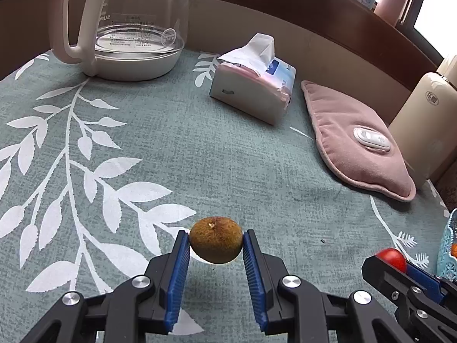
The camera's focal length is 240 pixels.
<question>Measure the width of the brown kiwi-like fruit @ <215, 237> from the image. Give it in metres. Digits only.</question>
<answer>0.026</answer>
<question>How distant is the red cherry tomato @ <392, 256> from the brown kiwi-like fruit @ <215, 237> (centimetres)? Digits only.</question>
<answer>12.2</answer>
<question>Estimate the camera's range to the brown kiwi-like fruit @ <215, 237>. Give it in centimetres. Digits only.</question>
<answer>11.1</answer>
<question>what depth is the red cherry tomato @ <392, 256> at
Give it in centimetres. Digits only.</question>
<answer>12.0</answer>
